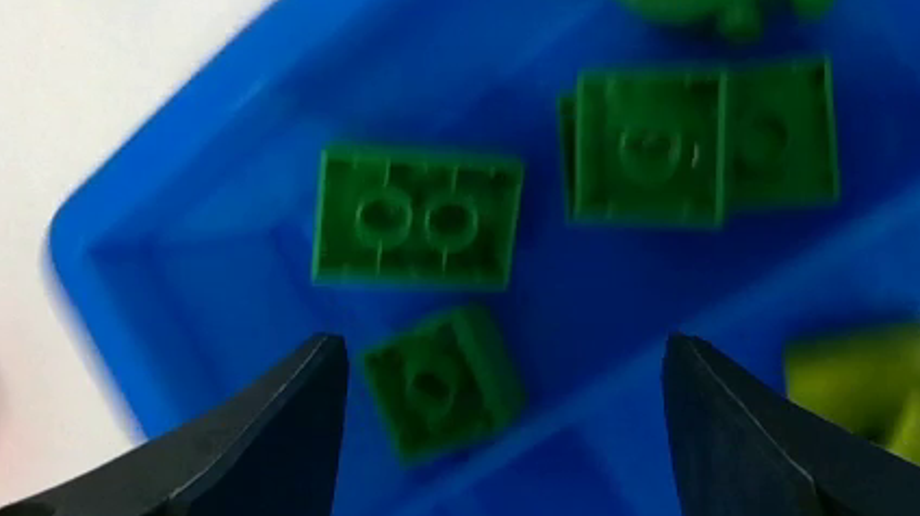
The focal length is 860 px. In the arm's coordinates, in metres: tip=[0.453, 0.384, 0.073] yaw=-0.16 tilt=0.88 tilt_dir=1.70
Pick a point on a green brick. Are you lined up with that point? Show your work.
Green brick: pixel (404, 217)
Going straight down, the gripper lands at: (601, 306)
Gap right in the image: about -0.040 m
Gap up in the image: about 0.023 m
Image right, in the arm's axes = (cos(yaw), sin(yaw)) = (cos(-0.16), sin(-0.16)) = (0.987, -0.159)
Image up, in the arm's axes = (-sin(yaw), cos(yaw)) = (0.159, 0.987)
Move = gap right * image right + gap up * image up = -0.040 * (0.987, -0.159) + 0.023 * (0.159, 0.987) = (-0.036, 0.029) m
New position = tip + move = (0.453, 0.384) + (-0.036, 0.029) = (0.417, 0.413) m
Distance to move = sqrt((-0.036)^2 + 0.029^2) = 0.046 m
Lined up (within 0.02 m)? 0.046 >= 0.02, so no
